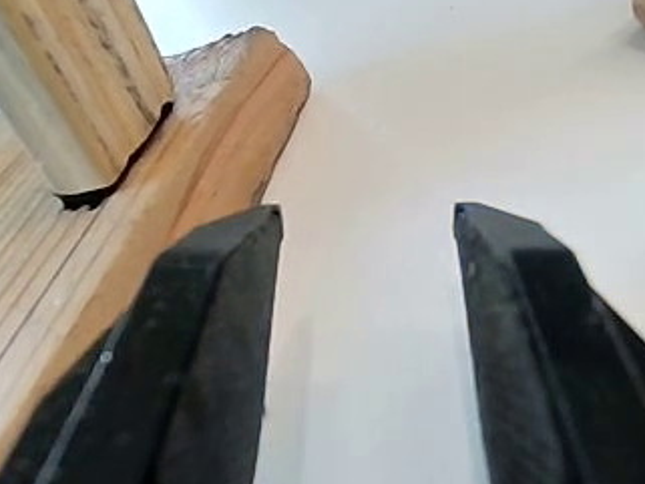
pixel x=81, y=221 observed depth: 166 millimeters.
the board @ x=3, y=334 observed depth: 144 millimeters.
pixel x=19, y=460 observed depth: 66 millimeters.
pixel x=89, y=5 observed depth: 169 millimeters.
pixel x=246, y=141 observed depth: 184 millimeters.
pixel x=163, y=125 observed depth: 188 millimeters.
